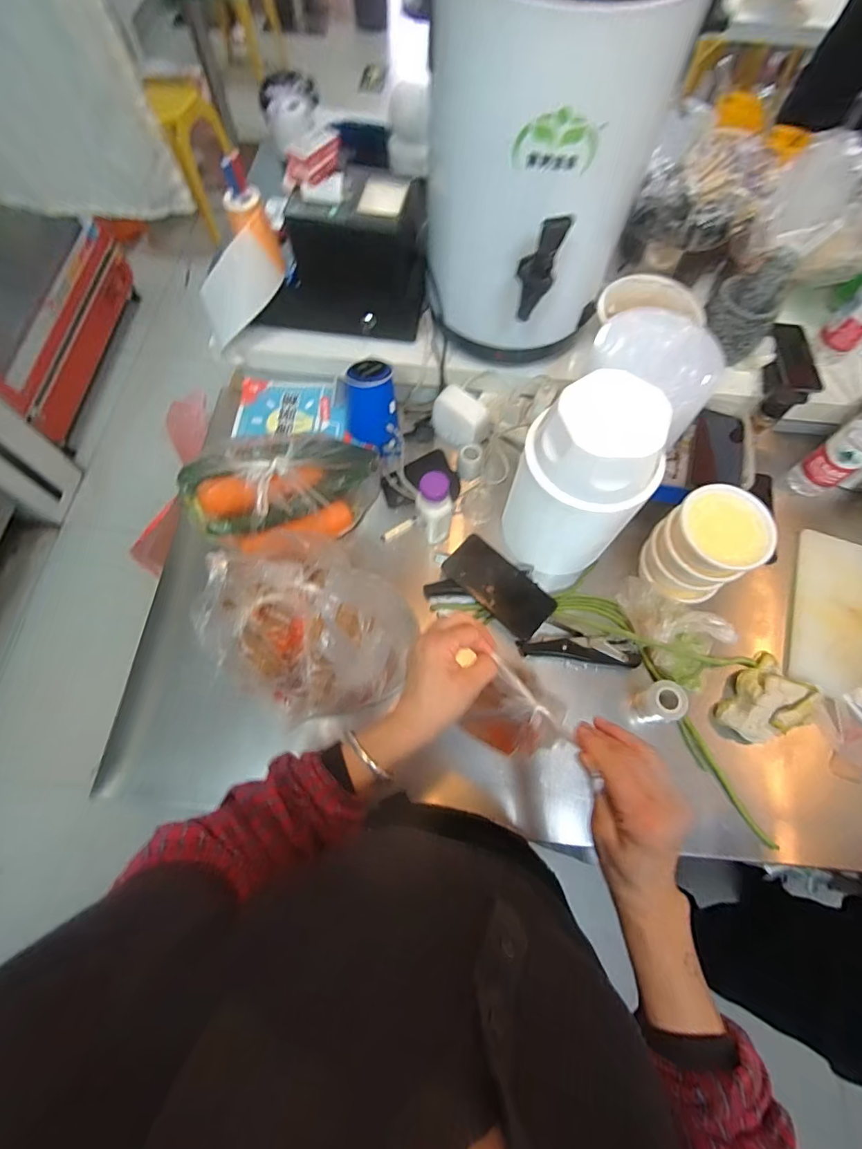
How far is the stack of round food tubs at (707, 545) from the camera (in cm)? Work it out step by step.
Edge pixels: (661, 593), (758, 499)
Real size across the line of sight ≈ 18.6 cm
Size in the image = √((758 − 661)² + (593 − 499)²) = 135 px
Focal length ≈ 470 px
Distance = focal length × real size / size in the image = 470 × 18.6 / 135 = 64.8 cm
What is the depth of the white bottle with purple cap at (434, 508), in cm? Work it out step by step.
Edge pixels: (428, 471), (441, 543)
Real size across the line of sight ≈ 10.9 cm
Size in the image = √((441 − 428)² + (543 − 471)²) = 73 px
Distance = focal length × real size / size in the image = 470 × 10.9 / 73 = 70.2 cm
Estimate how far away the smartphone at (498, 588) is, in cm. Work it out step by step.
Edge pixels: (456, 548), (541, 626)
Real size across the line of sight ≈ 17.1 cm
Size in the image = √((541 − 456)² + (626 − 548)²) = 115 px
Distance = focal length × real size / size in the image = 470 × 17.1 / 115 = 69.9 cm
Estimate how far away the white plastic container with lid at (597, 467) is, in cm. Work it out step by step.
Edge pixels: (654, 386), (508, 557)
Real size across the line of sight ≈ 30.3 cm
Size in the image = √((654 − 508)² + (557 − 386)²) = 225 px
Distance = focal length × real size / size in the image = 470 × 30.3 / 225 = 63.3 cm
